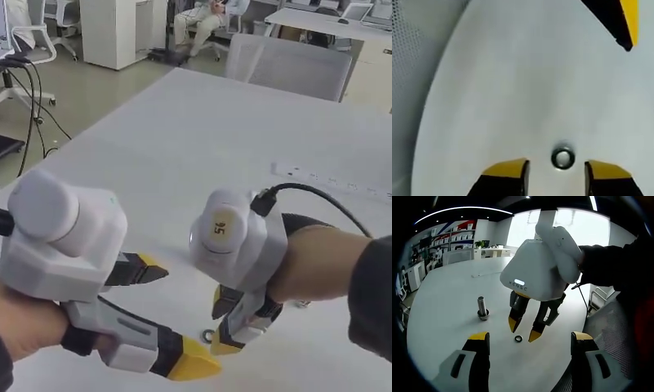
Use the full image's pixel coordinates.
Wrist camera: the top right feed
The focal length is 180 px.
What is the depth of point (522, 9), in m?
0.17
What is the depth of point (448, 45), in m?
0.17
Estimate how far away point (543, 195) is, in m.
0.13
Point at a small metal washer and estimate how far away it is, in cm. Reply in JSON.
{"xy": [563, 157], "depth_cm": 13.5}
